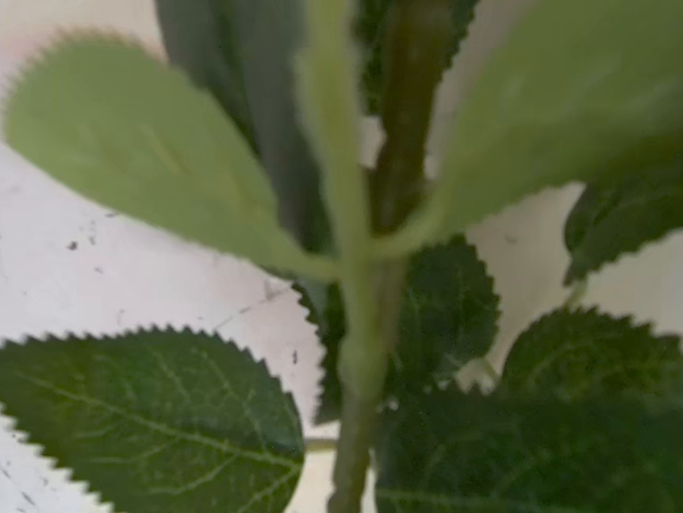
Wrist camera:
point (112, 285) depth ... 114 millimetres.
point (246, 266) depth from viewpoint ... 107 millimetres.
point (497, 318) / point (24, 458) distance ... 121 millimetres.
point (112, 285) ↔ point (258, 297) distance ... 33 millimetres.
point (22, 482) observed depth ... 135 millimetres.
